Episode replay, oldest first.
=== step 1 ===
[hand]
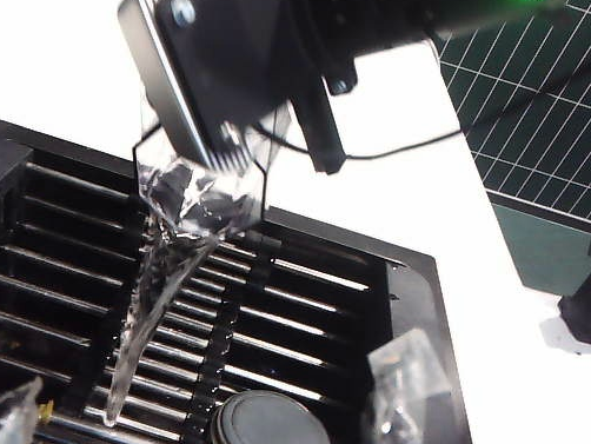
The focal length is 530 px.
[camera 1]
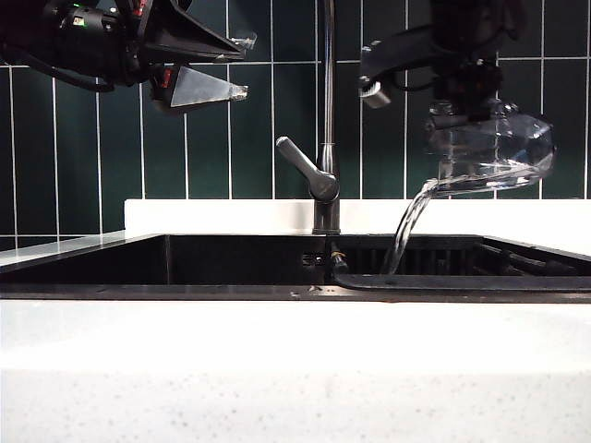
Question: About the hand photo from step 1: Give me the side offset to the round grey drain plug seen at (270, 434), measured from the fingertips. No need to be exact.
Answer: 25 mm right

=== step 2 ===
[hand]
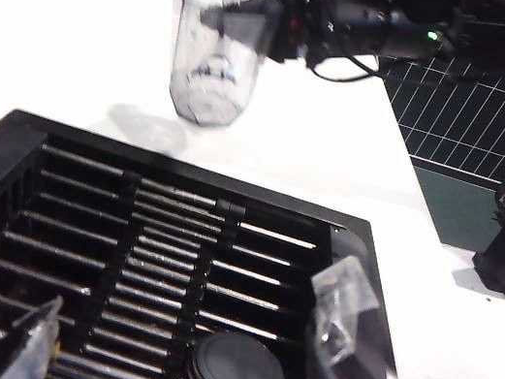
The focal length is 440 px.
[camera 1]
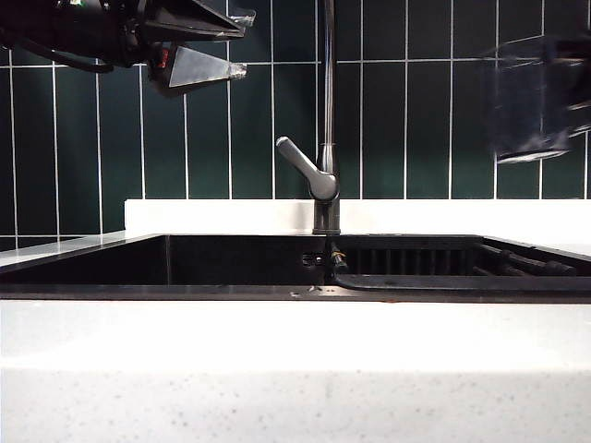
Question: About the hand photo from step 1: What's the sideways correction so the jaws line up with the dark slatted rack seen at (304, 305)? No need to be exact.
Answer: 58 mm right

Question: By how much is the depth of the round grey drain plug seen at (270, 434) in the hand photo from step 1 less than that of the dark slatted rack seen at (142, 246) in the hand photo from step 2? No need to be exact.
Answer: 107 mm

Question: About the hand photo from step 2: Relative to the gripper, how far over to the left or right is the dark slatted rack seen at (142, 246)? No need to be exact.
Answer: 72 mm left

